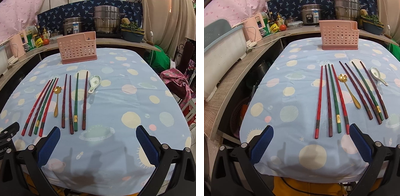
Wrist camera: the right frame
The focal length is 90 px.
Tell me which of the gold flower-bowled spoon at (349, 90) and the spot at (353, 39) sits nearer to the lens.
Looks like the gold flower-bowled spoon at (349, 90).

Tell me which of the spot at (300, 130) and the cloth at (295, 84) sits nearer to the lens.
Looks like the spot at (300, 130).

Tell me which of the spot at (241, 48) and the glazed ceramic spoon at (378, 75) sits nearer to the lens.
Looks like the glazed ceramic spoon at (378, 75).

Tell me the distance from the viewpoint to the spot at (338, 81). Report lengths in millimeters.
The camera is 251 mm from the spot at (338, 81).

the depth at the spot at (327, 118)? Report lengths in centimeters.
It's 19.1 cm away.

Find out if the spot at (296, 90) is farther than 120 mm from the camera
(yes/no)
Yes.

